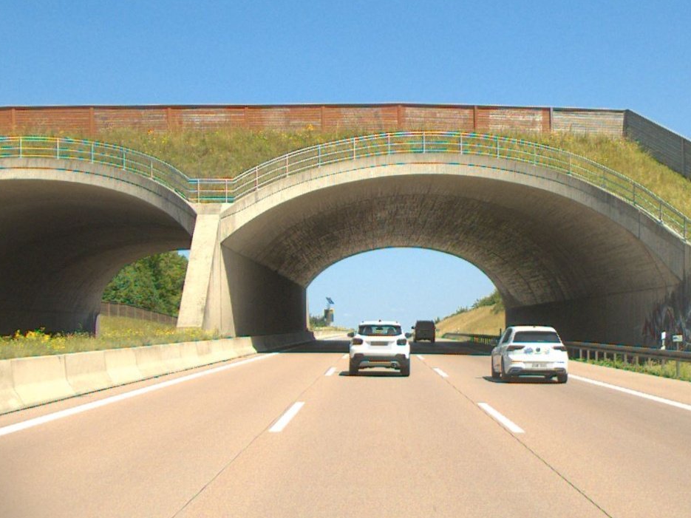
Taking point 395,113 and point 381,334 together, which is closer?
point 381,334

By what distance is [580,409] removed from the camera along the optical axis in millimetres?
21605

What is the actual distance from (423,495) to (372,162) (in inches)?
1918

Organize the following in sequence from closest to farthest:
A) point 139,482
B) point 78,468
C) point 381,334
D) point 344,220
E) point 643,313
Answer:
point 139,482 < point 78,468 < point 381,334 < point 643,313 < point 344,220

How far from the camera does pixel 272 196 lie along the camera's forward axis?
56528 mm

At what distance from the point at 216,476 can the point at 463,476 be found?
248cm

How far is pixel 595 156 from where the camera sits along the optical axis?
5961 centimetres

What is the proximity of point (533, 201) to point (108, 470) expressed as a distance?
51.4 meters

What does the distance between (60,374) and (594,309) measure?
51756mm

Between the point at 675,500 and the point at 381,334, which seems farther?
the point at 381,334

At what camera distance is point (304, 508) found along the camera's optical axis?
9.88m

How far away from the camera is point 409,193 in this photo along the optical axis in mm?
67372

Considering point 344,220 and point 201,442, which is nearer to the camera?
point 201,442

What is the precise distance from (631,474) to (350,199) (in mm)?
53545

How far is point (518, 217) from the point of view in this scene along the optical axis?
2769 inches

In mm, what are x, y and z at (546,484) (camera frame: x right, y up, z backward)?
(1953, -2084, -11431)

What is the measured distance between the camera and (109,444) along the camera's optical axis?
14.9 metres

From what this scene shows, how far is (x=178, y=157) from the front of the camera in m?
60.9

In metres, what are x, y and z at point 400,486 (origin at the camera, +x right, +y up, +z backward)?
(0.52, -2.05, -11.19)

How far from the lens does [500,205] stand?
6800 cm

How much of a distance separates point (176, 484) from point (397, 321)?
865 inches

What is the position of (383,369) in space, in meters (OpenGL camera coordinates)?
(1.05, -2.89, -32.69)

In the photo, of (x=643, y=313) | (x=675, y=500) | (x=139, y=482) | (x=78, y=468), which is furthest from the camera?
(x=643, y=313)
